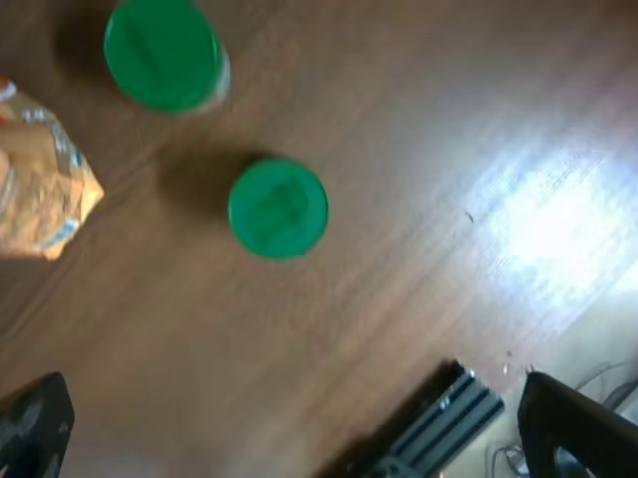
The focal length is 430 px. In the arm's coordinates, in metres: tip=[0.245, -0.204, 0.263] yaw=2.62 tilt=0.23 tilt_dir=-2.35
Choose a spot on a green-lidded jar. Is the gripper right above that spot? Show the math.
Green-lidded jar: pixel (279, 198)
Spot straight below the gripper: (284, 232)
Gap right in the picture ~ -0.003 m
Gap up in the picture ~ 0.021 m
Picture right, in the arm's axes = (cos(yaw), sin(yaw)) = (cos(2.62), sin(2.62)) = (-0.867, 0.498)
Picture up, in the arm's axes = (-sin(yaw), cos(yaw)) = (-0.498, -0.867)
Move = gap right * picture right + gap up * picture up = -0.003 * (-0.867, 0.498) + 0.021 * (-0.498, -0.867) = (-0.008, -0.020) m
New position = tip + move = (0.245, -0.204) + (-0.008, -0.020) = (0.237, -0.224) m
Length of the move = sqrt((-0.008)**2 + (-0.020)**2) = 0.022 m
Lined up (within 0.02 m)? 0.022 >= 0.02, so no
